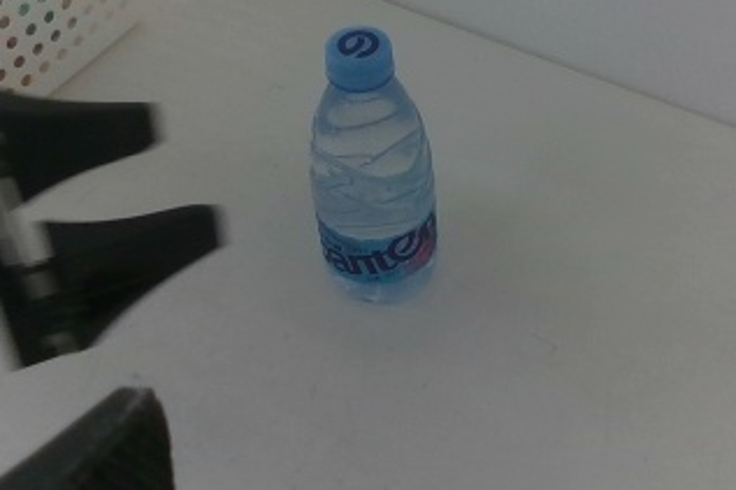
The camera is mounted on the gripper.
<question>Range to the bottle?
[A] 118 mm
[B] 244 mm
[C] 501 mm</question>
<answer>C</answer>
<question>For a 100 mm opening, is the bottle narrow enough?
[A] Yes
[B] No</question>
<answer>A</answer>
